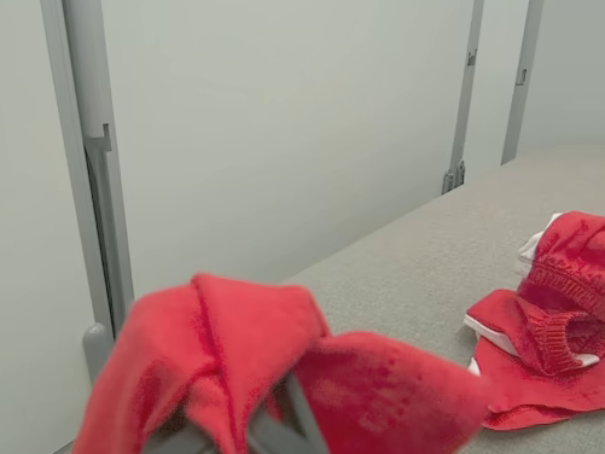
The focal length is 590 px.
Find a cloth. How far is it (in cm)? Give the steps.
Position in the image: (556, 327)
Endpoints: (524, 427), (592, 215)
Span in pixels = √((592 − 524)² + (427 − 215)²) = 223 px
Physical span ≈ 16.9 cm
Depth = focal length × physical span / span in pixels = 590 × 16.9 / 223 = 44.7 cm
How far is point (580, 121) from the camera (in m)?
1.275
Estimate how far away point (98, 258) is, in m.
0.778
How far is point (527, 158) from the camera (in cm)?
110.6
